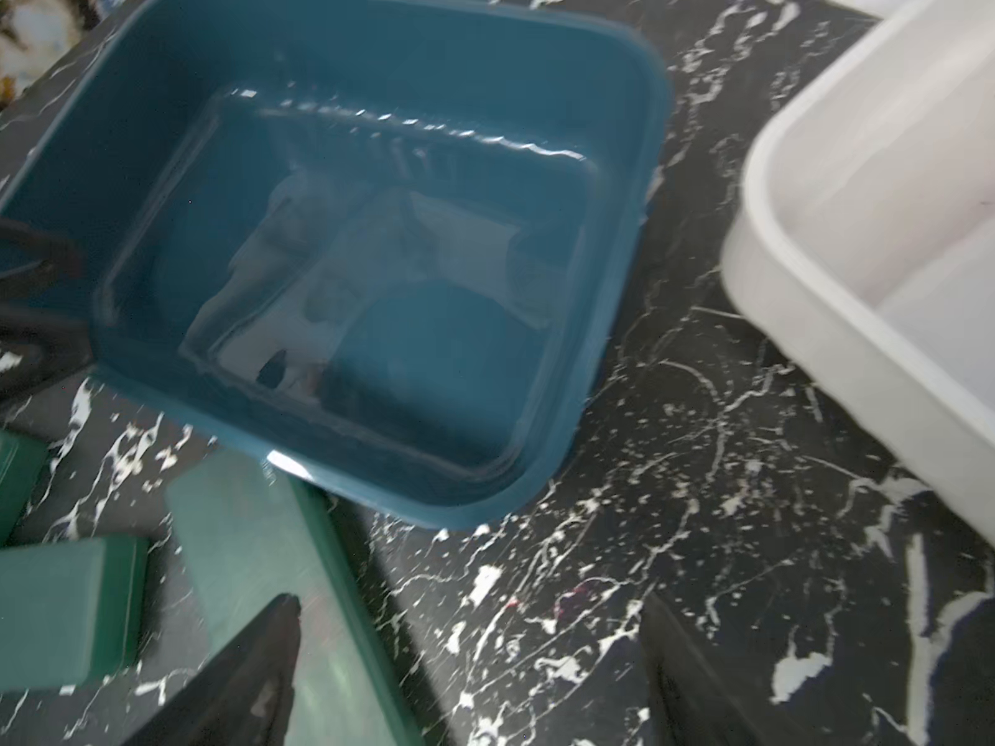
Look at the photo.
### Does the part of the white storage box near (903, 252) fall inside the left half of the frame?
no

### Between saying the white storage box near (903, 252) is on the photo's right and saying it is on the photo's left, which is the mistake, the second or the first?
the second

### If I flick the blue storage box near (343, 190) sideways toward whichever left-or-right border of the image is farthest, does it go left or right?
right

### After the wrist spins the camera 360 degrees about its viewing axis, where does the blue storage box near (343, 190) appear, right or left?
left

